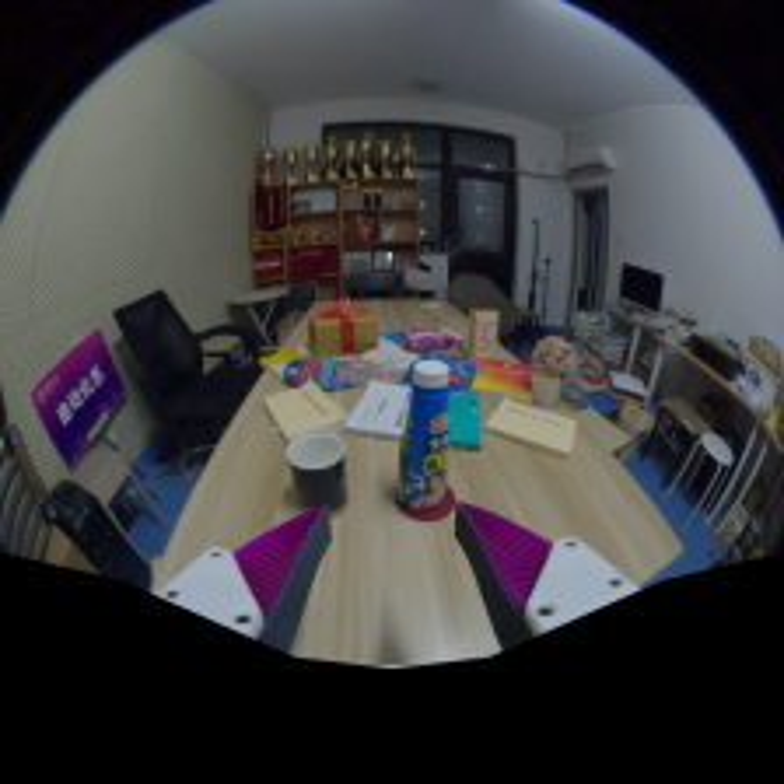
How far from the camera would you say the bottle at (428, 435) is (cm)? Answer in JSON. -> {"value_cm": 36.5}
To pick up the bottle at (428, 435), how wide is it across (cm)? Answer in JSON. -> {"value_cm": 4.7}
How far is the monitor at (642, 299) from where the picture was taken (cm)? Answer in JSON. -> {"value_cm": 194.5}
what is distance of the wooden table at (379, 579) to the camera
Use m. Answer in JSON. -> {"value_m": 0.321}
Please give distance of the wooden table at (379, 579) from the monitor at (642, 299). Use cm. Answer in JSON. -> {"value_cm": 296.6}
